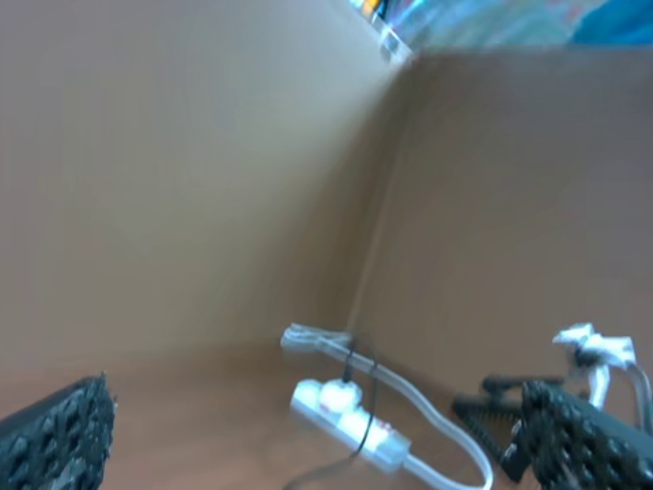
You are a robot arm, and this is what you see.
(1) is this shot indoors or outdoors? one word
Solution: Indoors
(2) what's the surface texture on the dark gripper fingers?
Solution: They're covered in a pattern of small raised bumps.
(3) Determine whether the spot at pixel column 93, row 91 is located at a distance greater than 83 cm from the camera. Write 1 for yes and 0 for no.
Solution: 0
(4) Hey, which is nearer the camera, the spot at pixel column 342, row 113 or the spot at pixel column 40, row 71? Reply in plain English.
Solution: The spot at pixel column 40, row 71 is nearer.
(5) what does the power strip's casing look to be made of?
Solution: white plastic
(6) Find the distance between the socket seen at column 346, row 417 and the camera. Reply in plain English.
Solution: It's 67.7 cm away.
